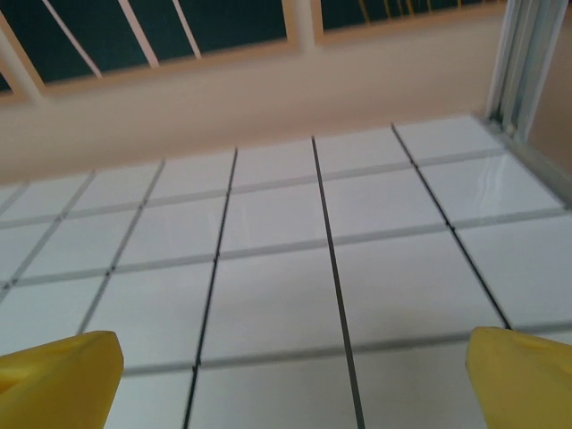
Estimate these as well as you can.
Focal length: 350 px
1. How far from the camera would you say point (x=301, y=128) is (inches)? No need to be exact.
19
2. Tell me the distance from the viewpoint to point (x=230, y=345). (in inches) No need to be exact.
9
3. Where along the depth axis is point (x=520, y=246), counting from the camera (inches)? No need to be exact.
10
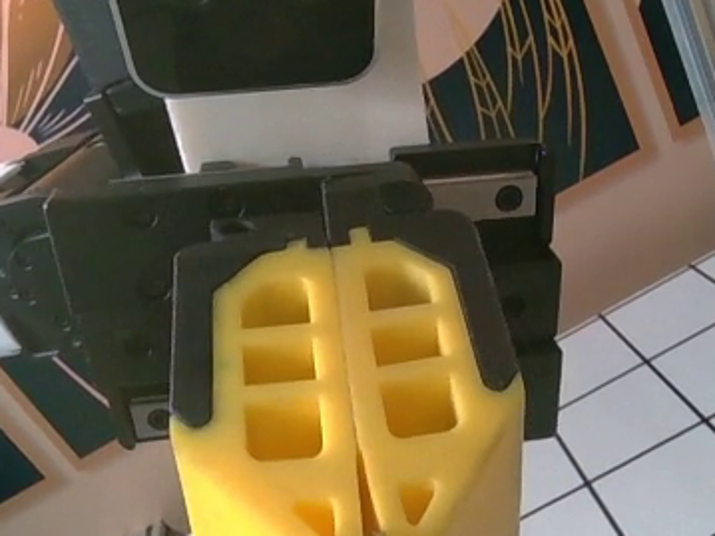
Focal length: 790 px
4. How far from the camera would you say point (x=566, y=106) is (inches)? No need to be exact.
30
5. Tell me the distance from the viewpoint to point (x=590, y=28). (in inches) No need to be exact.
29
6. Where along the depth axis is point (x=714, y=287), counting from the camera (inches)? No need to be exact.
28
